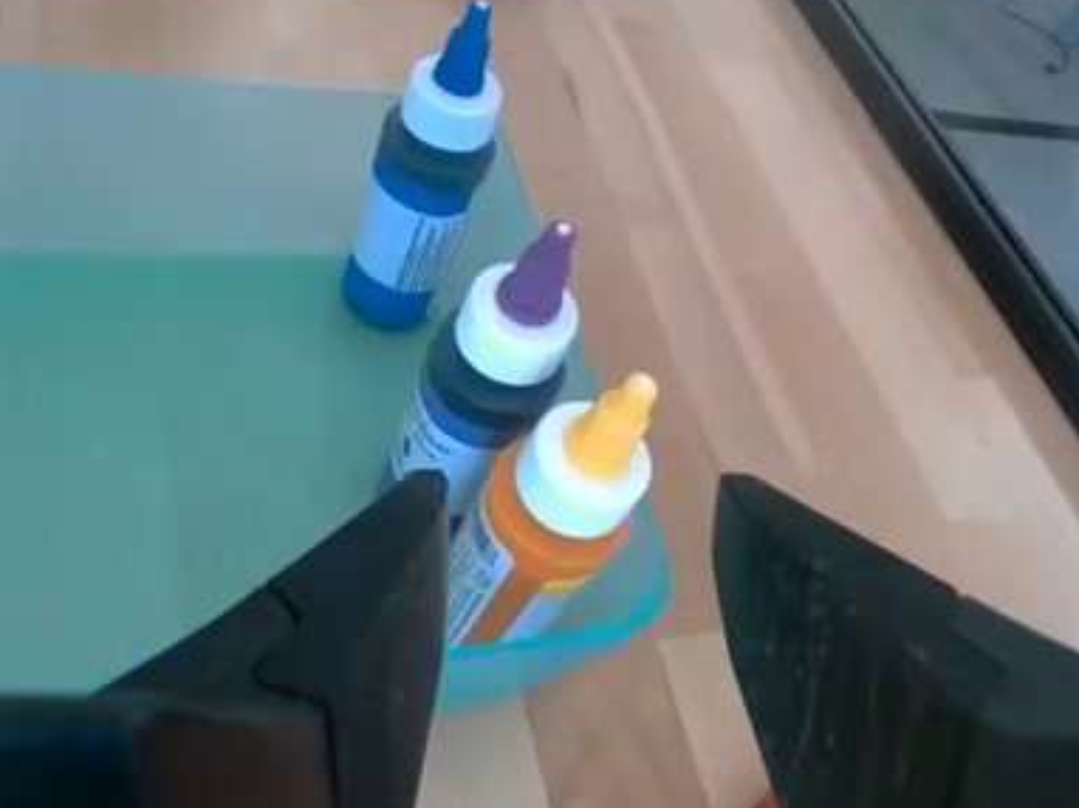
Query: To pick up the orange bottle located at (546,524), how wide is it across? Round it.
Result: 3 cm
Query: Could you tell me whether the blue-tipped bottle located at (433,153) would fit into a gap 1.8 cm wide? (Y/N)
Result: N
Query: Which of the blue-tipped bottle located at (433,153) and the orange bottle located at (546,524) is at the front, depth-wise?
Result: The orange bottle
